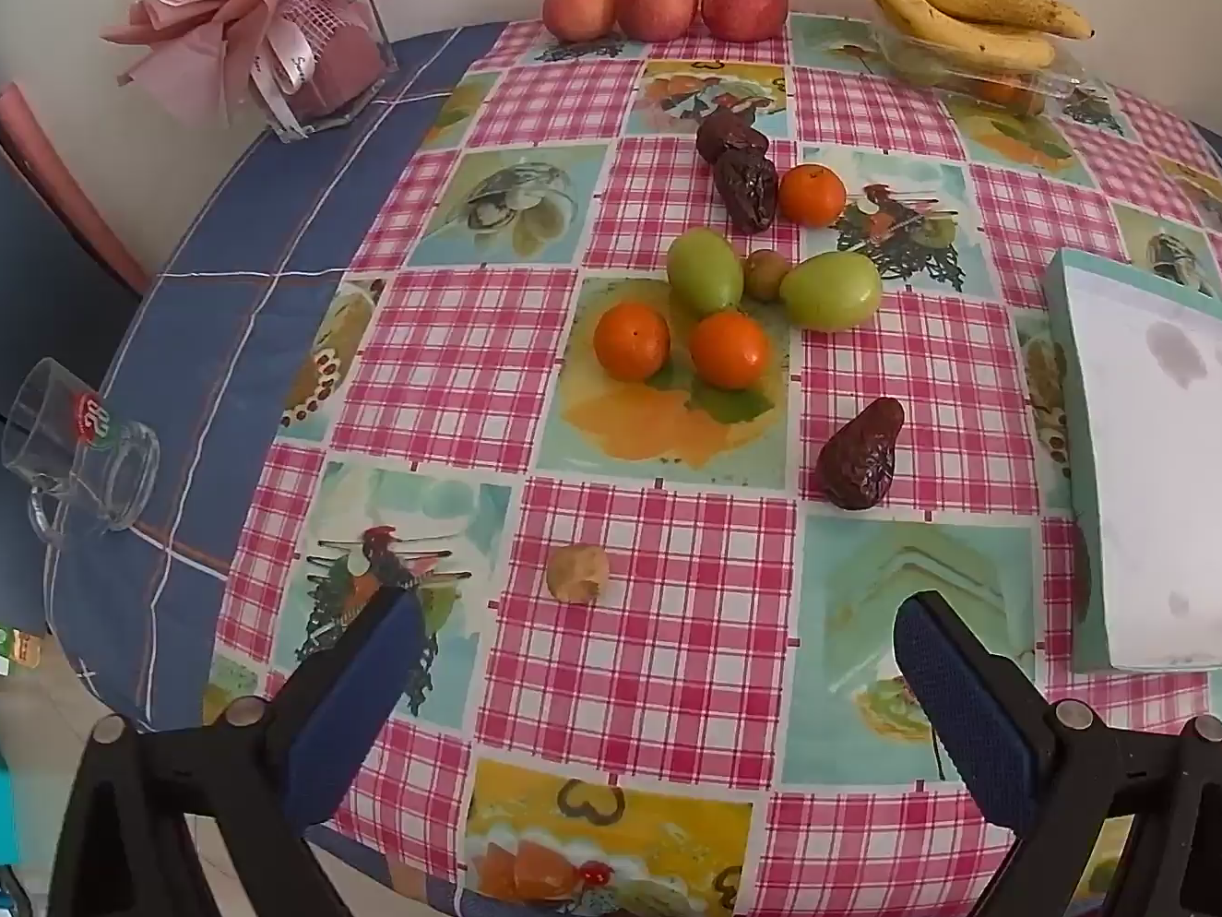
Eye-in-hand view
Could you estimate how far the tangerine at (632,335) is from the camera? -> about 25.5cm
narrower than 7.8cm, the tangerine at (632,335)? -> yes
What's the depth to the pink bouquet at (283,30)? -> about 30.4cm
